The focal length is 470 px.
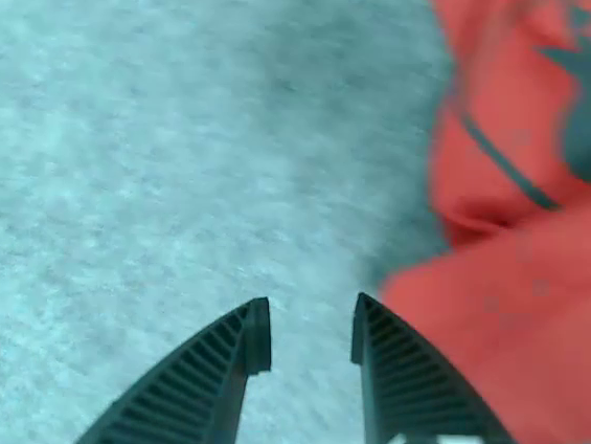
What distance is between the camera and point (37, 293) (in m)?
0.248

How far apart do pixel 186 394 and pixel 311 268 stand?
0.132 m

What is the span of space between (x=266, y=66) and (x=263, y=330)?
136 mm

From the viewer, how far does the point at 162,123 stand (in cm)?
22.6

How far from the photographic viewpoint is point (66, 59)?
23.2 centimetres

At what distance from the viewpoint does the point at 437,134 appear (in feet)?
0.667

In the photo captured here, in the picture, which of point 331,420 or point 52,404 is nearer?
point 331,420

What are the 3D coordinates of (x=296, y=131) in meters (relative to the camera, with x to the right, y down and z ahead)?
(0.000, -0.041, 0.216)

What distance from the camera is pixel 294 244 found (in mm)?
222

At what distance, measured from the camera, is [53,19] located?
0.231m

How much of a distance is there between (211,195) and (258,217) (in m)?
0.025

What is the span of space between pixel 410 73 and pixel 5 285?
230 mm

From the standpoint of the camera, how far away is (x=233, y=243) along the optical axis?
0.744ft

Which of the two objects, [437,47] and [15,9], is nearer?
[437,47]

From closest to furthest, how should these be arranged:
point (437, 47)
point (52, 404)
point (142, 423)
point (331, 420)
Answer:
point (142, 423)
point (437, 47)
point (331, 420)
point (52, 404)

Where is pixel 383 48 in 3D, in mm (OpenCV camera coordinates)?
(38, -75, 206)

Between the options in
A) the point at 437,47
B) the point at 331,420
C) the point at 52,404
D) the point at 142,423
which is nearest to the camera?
the point at 142,423

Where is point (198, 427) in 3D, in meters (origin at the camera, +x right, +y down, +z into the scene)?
(-0.018, 0.037, 0.085)

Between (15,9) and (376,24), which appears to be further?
(15,9)

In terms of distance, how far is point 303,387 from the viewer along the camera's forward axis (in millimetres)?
229

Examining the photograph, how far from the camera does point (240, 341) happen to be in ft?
0.367

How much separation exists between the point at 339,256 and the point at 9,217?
0.564 feet
